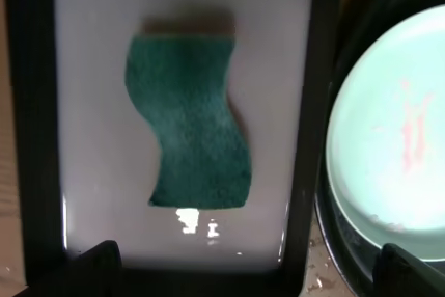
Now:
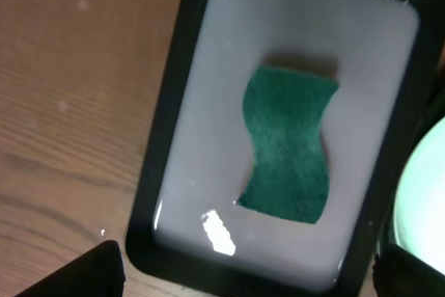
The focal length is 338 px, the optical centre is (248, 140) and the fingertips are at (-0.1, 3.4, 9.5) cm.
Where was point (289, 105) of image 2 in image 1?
[181, 78]
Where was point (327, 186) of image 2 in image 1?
[248, 161]
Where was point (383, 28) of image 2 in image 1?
out of view
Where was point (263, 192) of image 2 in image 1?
[177, 184]
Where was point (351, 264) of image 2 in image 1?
[293, 238]
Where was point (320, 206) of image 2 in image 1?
[244, 185]
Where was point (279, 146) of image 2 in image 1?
[181, 129]
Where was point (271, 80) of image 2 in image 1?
[152, 52]
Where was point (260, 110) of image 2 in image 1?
[149, 91]
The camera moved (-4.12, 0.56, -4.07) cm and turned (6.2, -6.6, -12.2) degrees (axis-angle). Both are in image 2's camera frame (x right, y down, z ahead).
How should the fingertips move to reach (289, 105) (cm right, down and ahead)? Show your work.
Match in image 1: (181, 78)
Lens distortion: small
Corrected for the turn = (181, 78) rotated by (-6.2, 6.6, 12.2) degrees = (231, 107)
Parallax in x = 231 − 289 = -58 px
Pixels from centre = 231 − 248 = -17 px
Depth = (focal length × move right − pixels from centre × move ahead) / parallax = (338 × (-4.12) − (-17) × (-4.07)) / (-58) = (-1392.56 − 69.19) / (-58) = -1461.75 / (-58) = 25.2 cm
Right of the camera = (x − centre x) × depth / focal length = (289 − 248) × 25.2 / 338 = 3.1 cm
Down from the camera = (y − centre y) × depth / focal length = (105 − 140) × 25.2 / 338 = -2.6 cm
Offset = (right, down, depth) − fingertips = (3.1, -2.6, 25.2) − (-0.1, 3.4, 9.5) = (3.2, -6.0, 15.7) cm
Between the fingers? no
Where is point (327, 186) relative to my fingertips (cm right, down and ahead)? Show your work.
Match in image 1: (248, 161)
Lens distortion: small
Corrected for the turn = (248, 161) rotated by (-6.2, 6.6, 12.2) degrees = (279, 202)
Parallax in x = 279 − 327 = -48 px
Pixels from centre = 279 − 248 = 31 px
Depth = (focal length × move right − pixels from centre × move ahead) / parallax = (338 × (-4.12) − 31 × (-4.07)) / (-48) = (-1392.56 − (-126.17)) / (-48) = -1266.39 / (-48) = 26.4 cm
Right of the camera = (x − centre x) × depth / focal length = (327 − 248) × 26.4 / 338 = 6.2 cm
Down from the camera = (y − centre y) × depth / focal length = (186 − 140) × 26.4 / 338 = 3.6 cm
Offset = (right, down, depth) − fingertips = (6.2, 3.6, 26.4) − (-0.1, 3.4, 9.5) = (6.3, 0.2, 16.9) cm
Between the fingers? no
